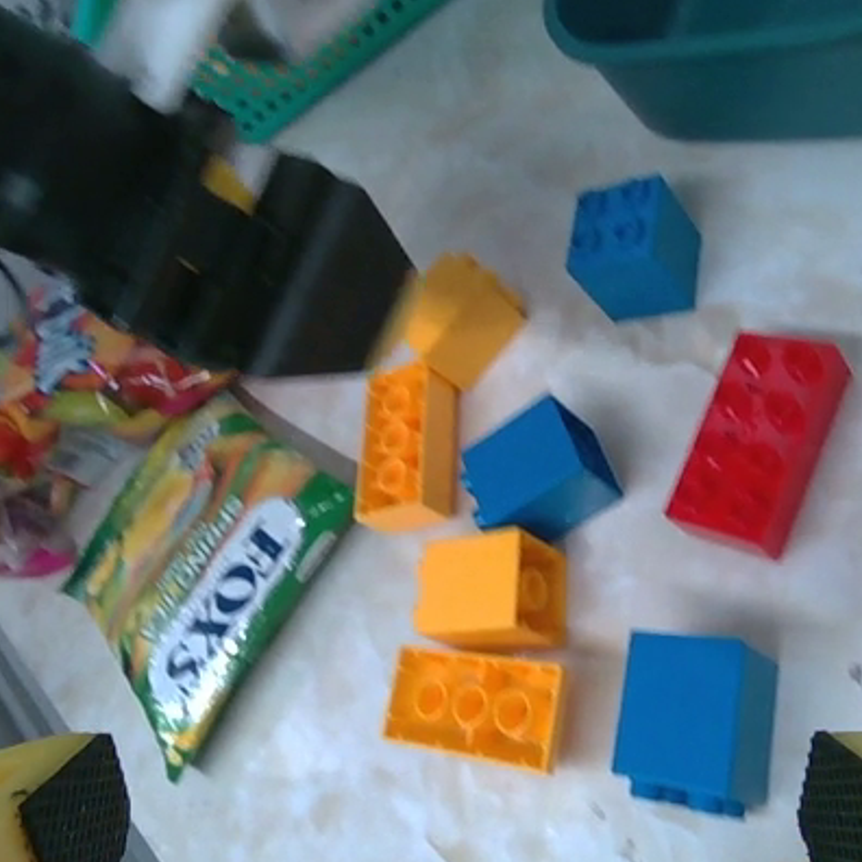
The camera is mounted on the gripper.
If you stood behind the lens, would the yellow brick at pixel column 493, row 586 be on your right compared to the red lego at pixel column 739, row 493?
no

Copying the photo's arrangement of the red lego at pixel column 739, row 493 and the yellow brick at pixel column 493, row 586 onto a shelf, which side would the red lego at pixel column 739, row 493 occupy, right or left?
right

